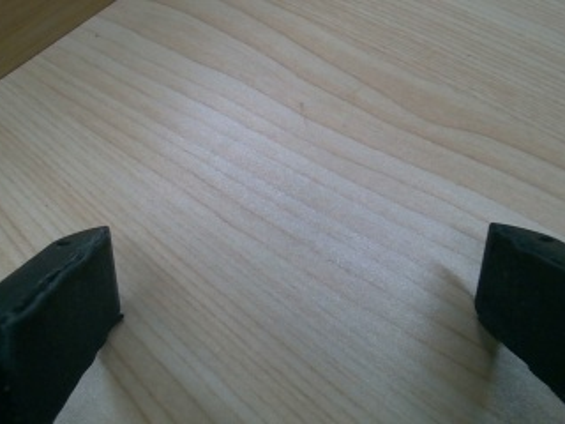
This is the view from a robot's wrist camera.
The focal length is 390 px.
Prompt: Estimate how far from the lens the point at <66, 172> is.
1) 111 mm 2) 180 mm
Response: 1)

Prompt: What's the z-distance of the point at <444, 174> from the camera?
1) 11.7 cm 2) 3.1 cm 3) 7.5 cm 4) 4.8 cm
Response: 1)

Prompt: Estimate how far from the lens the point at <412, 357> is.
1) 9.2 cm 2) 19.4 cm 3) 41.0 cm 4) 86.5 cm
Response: 1)

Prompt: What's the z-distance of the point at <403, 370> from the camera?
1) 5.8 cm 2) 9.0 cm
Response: 2)

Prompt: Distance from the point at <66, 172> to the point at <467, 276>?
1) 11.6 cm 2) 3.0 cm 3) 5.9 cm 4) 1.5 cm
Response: 1)

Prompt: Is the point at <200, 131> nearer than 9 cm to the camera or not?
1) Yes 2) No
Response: 2)

